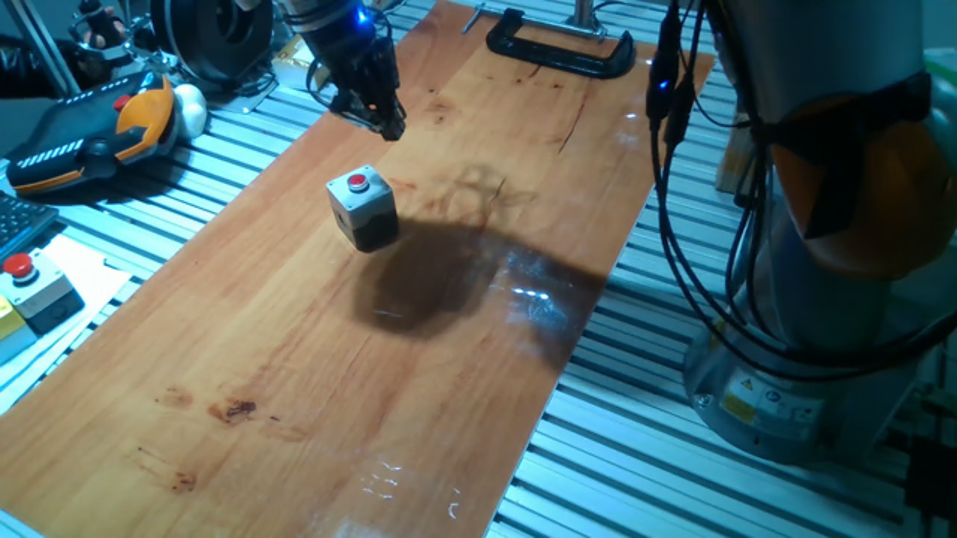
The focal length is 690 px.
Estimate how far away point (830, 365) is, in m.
0.660
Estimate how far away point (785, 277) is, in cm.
67.2
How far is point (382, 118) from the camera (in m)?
0.816
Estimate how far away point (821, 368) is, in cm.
66.5
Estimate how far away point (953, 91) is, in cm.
53.9
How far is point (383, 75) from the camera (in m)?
0.798
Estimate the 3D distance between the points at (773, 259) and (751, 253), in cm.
2.9
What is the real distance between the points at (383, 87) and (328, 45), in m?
0.099
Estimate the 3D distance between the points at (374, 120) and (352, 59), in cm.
8.0
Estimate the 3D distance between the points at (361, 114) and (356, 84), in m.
0.033
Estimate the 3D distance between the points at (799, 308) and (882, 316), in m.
0.076
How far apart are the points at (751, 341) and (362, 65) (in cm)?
51.2
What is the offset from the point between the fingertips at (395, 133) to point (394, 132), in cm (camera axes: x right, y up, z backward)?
0.1, -0.2, 2.0
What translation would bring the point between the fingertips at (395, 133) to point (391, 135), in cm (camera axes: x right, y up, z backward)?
-0.3, -0.6, 2.0
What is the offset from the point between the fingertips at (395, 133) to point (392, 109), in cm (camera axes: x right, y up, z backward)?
-0.1, 2.4, 2.3
